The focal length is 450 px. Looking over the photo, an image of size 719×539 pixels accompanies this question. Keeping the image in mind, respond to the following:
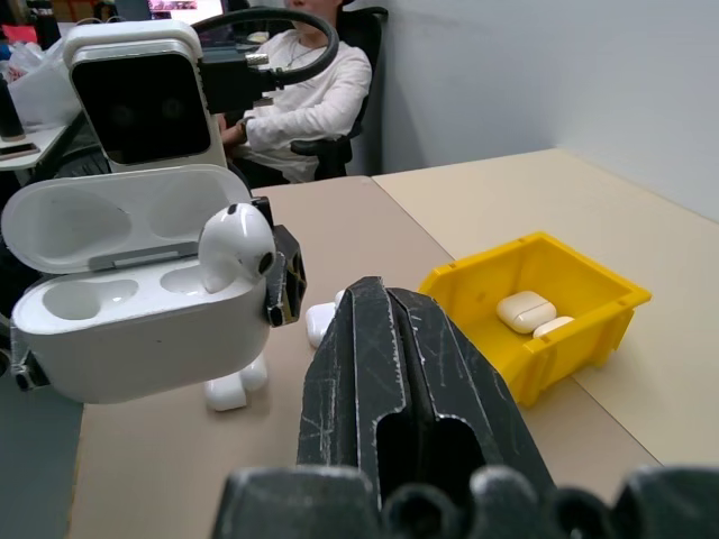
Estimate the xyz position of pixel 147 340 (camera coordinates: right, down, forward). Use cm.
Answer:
(-4.6, 1.6, 9.6)

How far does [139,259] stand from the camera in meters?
0.109

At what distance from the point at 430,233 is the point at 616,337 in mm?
262

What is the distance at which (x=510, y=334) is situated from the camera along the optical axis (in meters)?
0.398

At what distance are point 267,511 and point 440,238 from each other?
0.522 meters

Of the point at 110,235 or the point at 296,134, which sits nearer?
the point at 110,235

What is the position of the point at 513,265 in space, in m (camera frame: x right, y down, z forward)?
(0.147, -0.002, 0.410)

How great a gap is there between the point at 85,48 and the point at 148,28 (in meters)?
0.021

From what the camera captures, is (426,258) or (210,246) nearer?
(210,246)

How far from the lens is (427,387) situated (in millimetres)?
62

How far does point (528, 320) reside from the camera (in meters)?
0.391

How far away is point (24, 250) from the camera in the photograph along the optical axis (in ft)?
0.322

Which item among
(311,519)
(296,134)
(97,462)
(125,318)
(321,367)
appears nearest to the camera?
(311,519)

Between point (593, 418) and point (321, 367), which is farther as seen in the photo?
point (593, 418)

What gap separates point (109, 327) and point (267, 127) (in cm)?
109.0

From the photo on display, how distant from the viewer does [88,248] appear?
0.346 feet

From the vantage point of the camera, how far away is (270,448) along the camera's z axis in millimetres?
308

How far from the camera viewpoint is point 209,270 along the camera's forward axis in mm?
100

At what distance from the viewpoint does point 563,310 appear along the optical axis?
405 mm

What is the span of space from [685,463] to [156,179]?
0.368 meters

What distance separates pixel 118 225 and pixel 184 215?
0.051ft

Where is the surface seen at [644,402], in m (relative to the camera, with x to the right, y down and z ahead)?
(0.223, 0.105, 0.339)

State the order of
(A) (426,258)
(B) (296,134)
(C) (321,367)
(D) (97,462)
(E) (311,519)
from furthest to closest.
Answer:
(B) (296,134) → (A) (426,258) → (D) (97,462) → (C) (321,367) → (E) (311,519)
